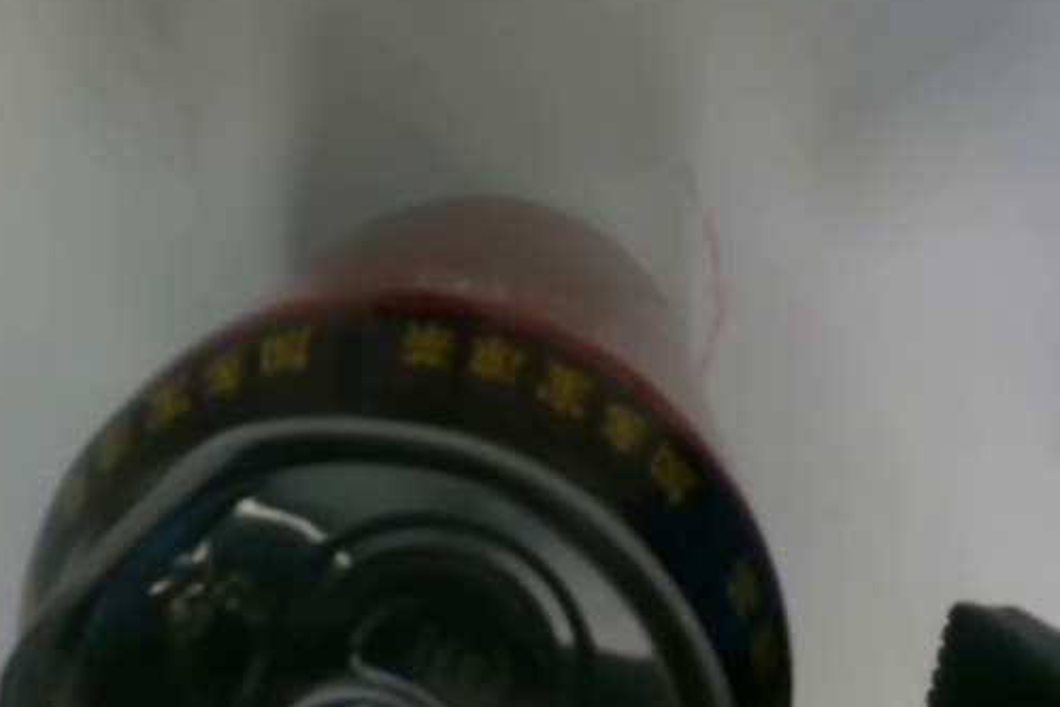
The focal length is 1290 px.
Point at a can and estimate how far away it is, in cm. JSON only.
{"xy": [401, 571], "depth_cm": 9.1}
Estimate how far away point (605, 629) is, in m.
0.090
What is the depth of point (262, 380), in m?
0.095
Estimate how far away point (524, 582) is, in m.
0.090
